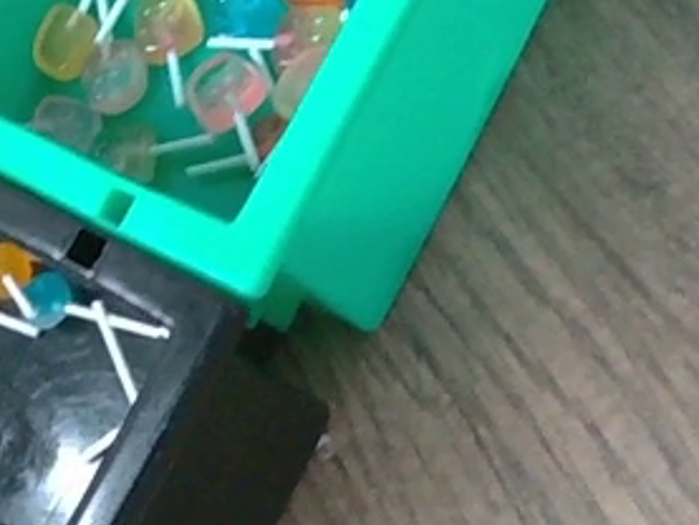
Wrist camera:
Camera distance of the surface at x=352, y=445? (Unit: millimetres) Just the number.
237
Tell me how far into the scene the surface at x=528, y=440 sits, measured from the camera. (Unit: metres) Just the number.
0.224
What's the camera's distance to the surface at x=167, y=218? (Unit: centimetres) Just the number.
17.9
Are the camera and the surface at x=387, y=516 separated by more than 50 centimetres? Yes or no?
no
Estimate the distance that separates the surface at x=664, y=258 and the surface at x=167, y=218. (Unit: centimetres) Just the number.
11.5
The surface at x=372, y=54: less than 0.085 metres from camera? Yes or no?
no
